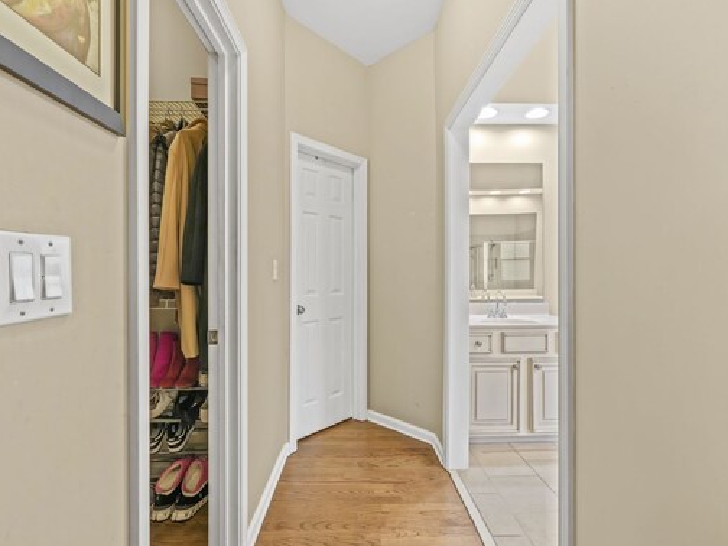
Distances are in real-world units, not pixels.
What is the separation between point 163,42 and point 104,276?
201 cm

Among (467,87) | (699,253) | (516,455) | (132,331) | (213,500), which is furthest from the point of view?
(516,455)

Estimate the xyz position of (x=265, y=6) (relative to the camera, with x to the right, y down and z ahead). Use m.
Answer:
(-0.53, -1.44, 2.31)

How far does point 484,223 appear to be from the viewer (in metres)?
3.63

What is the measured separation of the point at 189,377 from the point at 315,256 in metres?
1.37

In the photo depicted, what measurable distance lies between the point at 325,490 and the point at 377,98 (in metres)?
2.92

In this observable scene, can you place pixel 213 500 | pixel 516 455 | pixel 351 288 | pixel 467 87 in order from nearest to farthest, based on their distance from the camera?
pixel 213 500 < pixel 467 87 < pixel 516 455 < pixel 351 288

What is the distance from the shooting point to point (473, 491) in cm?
237

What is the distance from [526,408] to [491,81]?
7.35ft

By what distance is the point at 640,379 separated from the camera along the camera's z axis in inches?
35.2

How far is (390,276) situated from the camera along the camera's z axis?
3.40 metres

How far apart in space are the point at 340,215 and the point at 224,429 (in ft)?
6.86

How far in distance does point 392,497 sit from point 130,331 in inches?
74.9

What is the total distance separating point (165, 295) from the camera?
7.30ft

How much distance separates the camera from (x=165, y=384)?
2.12 m

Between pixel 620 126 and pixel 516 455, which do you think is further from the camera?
pixel 516 455

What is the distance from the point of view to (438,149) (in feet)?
9.71

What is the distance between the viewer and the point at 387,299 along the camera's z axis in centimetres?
341

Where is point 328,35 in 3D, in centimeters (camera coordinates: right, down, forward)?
(-26, -178, 318)

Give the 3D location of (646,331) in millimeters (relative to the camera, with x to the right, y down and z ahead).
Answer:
(596, 124, 880)

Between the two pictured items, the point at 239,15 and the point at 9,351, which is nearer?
the point at 9,351

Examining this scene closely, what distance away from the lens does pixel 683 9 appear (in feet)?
2.57

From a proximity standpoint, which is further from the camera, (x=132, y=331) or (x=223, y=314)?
(x=223, y=314)
